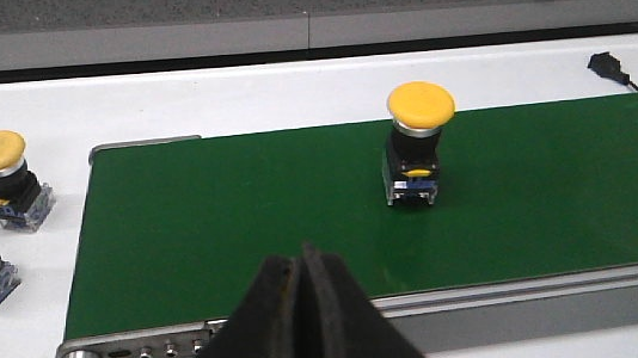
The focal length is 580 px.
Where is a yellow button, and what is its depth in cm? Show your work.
Pixel: (422, 105)
Edge pixels: (387, 105), (454, 105)
Size in pixels = 454 - 387 = 67 px
Real size ≈ 3.7 cm
Depth = focal length × real size / size in pixels = 580 × 3.7 / 67 = 32.0 cm
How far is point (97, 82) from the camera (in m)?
0.59
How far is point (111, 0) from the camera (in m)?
0.55
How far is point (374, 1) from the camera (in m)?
0.58
